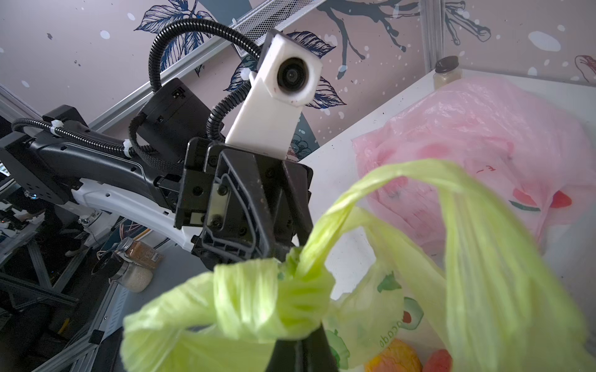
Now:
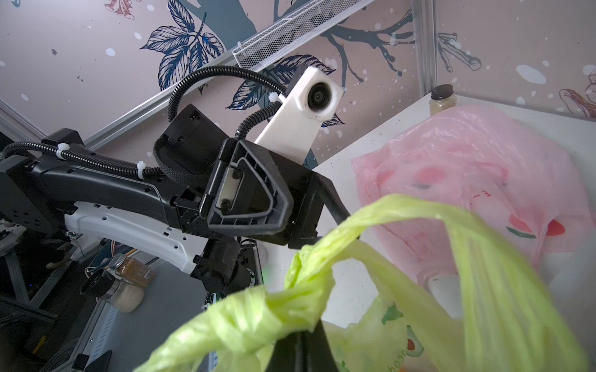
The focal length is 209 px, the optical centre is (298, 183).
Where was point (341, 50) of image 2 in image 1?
[341, 26]
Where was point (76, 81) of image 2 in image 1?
[73, 66]
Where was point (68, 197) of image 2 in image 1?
[69, 173]
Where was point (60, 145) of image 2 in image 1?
[53, 122]
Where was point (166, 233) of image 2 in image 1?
[166, 212]
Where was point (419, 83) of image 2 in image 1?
[425, 58]
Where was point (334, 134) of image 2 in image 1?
[335, 115]
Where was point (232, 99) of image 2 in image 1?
[230, 81]
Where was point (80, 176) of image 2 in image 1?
[73, 153]
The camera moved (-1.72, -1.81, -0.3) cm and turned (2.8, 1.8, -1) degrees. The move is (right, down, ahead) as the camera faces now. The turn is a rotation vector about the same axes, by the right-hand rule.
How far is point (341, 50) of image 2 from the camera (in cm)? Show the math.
In image 1: (341, 26)
Lens distortion: small, but non-square pixels can throw off triangulation
Depth by eye ≈ 61.0 cm
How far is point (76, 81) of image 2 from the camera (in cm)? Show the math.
In image 1: (73, 66)
Lens distortion: small, but non-square pixels can throw off triangulation
Depth by eye ≈ 46.9 cm
